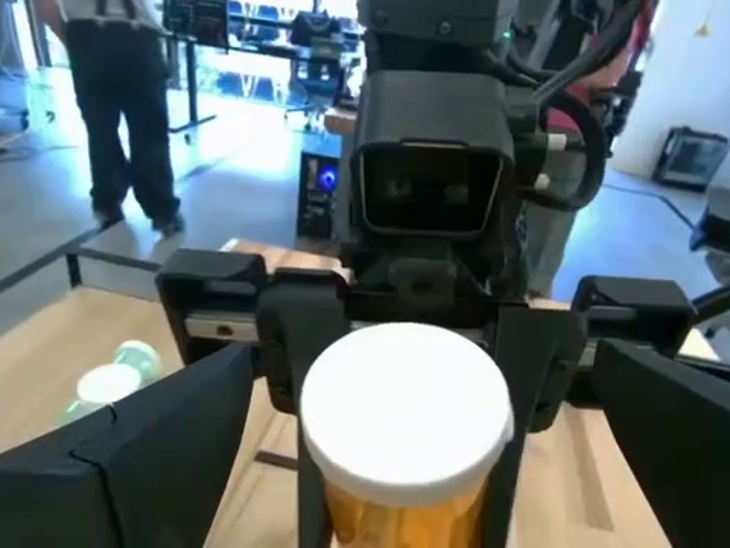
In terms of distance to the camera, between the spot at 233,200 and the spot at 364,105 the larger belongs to the spot at 233,200.
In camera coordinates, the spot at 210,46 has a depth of 13 feet.
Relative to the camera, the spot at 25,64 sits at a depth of 13 feet.
